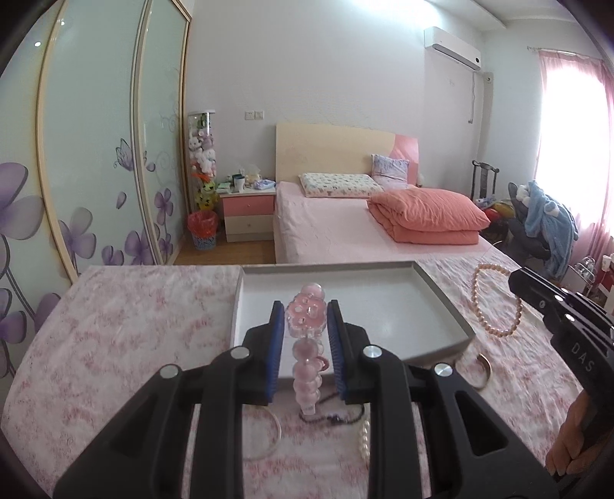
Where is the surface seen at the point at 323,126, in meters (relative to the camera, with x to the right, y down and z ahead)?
(0.160, -1.135, 1.945)

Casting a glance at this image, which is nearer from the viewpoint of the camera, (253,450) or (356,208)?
(253,450)

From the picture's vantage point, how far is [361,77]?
1786 millimetres

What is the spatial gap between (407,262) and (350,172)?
191.1 centimetres

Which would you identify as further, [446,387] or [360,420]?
[360,420]

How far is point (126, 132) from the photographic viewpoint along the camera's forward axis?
927mm

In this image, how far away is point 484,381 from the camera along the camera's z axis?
0.215 m

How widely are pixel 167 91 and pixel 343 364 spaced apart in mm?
2099

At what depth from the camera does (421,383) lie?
0.061 m

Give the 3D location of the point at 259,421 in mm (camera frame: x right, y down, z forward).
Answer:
(-48, 176, 193)

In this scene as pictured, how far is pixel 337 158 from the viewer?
208.4 cm

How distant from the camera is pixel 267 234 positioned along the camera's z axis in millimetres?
2034

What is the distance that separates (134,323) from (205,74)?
2.230 m

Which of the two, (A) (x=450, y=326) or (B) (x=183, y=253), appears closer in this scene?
(A) (x=450, y=326)

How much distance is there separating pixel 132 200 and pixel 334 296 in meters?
1.360

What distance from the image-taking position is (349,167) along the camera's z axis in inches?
84.10

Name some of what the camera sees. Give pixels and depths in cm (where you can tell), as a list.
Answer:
- grey tray (441, 298): 34.2 cm
- pink bead bracelet (307, 345)

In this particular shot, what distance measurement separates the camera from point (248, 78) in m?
1.658
